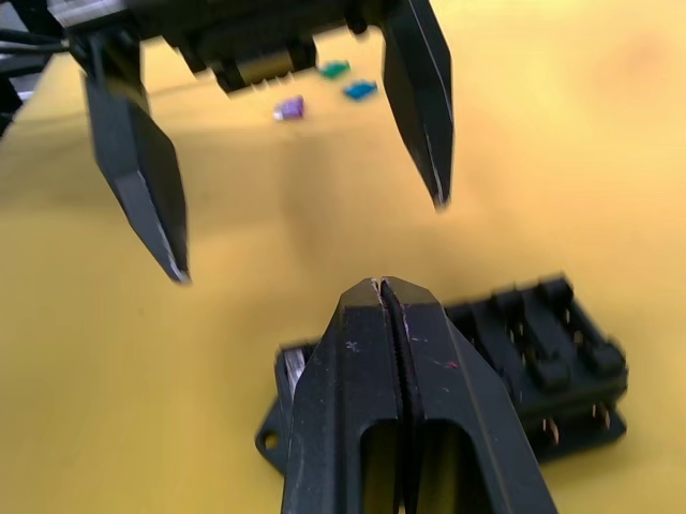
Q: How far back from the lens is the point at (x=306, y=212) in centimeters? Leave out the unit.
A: 20.7
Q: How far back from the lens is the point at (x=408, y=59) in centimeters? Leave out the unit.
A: 12.7
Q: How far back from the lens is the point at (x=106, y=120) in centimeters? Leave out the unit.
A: 11.8
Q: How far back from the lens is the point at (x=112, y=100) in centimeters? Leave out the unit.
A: 11.9
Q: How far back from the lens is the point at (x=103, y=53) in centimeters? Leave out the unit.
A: 12.4
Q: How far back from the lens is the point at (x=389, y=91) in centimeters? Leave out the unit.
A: 14.1
